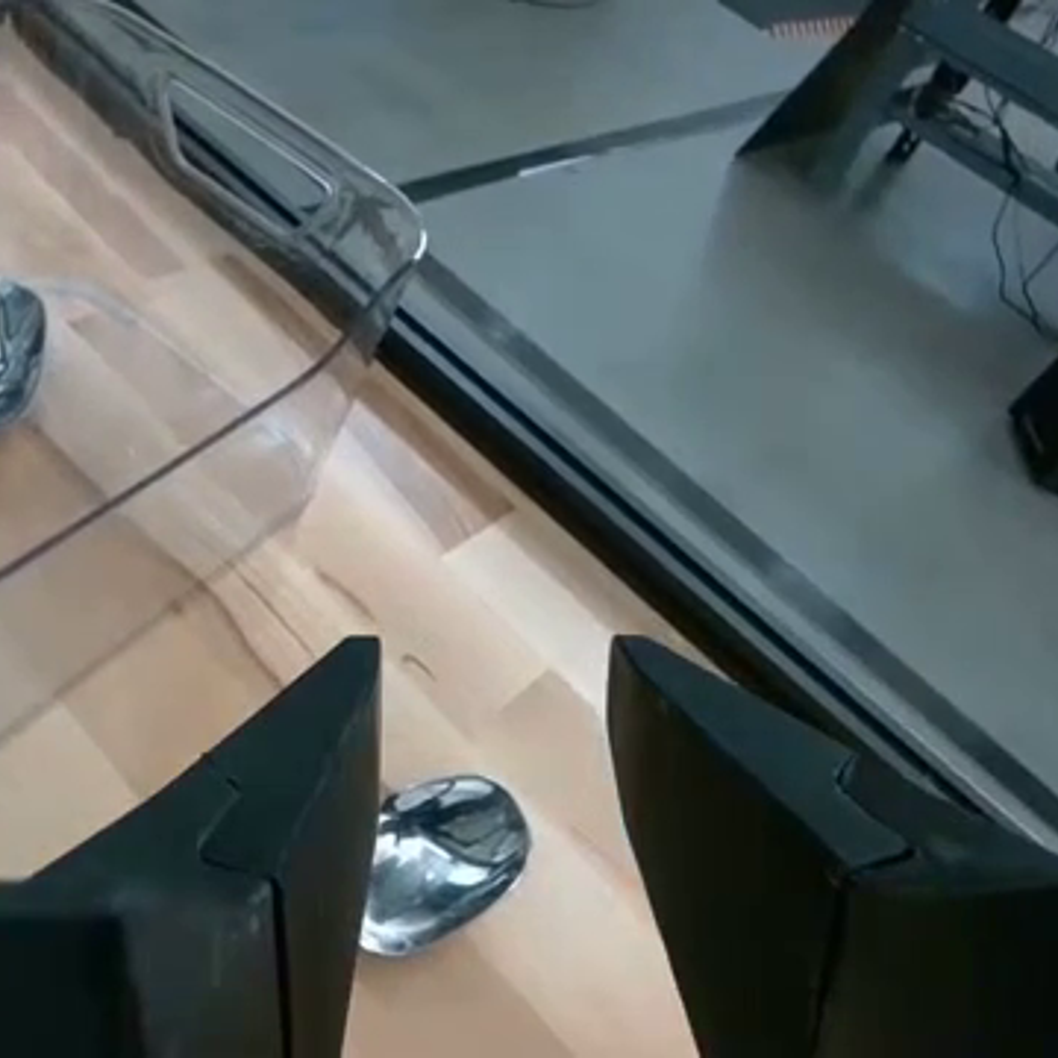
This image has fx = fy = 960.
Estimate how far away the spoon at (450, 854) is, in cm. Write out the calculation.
True size ≈ 4.2 cm
Edge pixels: (437, 939), (463, 777)
Size in pixels = √((463 - 437)² + (939 - 777)²) = 164 px
Depth = focal length × true size / size in pixels = 960 × 4.2 / 164 = 24.6 cm
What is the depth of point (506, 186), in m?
2.252
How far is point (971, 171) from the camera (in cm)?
277.8
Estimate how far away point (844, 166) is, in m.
2.846
